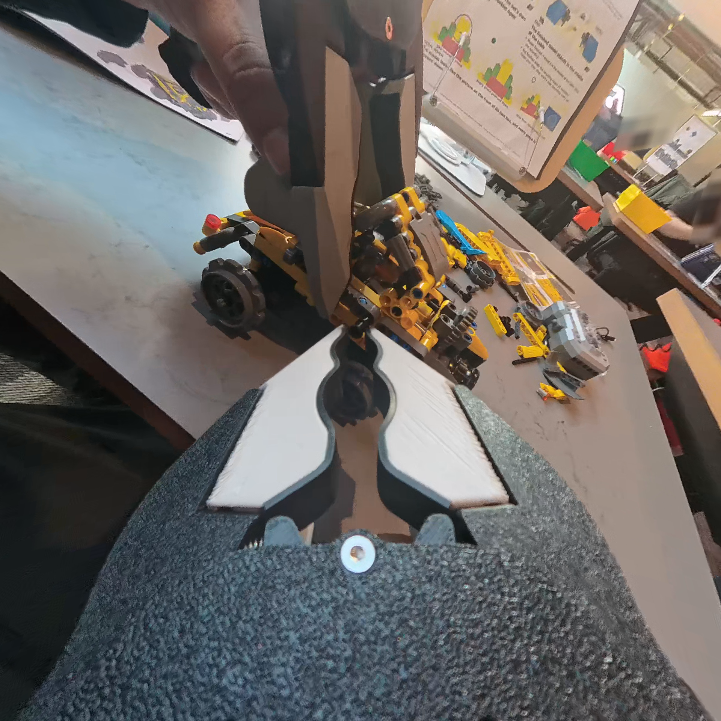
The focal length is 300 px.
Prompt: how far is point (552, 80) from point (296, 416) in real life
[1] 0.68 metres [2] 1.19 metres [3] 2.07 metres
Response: [1] 0.68 metres

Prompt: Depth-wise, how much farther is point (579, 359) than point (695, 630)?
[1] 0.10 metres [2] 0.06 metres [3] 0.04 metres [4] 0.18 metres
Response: [1] 0.10 metres

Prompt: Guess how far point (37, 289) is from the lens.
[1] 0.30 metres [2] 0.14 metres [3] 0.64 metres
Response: [2] 0.14 metres

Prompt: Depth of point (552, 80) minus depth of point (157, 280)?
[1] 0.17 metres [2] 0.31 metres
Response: [2] 0.31 metres

